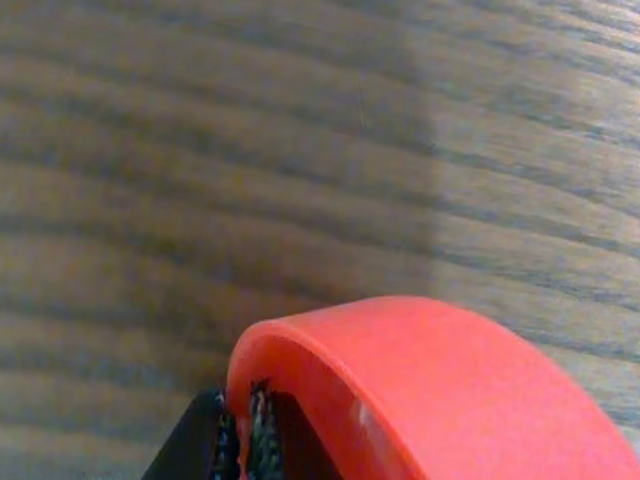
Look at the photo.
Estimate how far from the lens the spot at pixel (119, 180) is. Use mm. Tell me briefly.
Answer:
The spot at pixel (119, 180) has a depth from the camera of 88 mm.
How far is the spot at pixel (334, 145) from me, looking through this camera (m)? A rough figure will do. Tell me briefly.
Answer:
The spot at pixel (334, 145) lies at roughly 0.10 m from the camera.
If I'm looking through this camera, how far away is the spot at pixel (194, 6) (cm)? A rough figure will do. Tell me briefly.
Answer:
Along the camera's viewing axis, the spot at pixel (194, 6) is 9 cm out.
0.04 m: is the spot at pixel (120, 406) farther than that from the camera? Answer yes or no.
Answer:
Yes.
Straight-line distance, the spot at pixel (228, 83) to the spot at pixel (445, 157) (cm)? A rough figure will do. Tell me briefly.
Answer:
From the spot at pixel (228, 83) to the spot at pixel (445, 157) it is 4 cm.
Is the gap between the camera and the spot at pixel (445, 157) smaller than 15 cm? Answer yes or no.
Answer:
Yes.
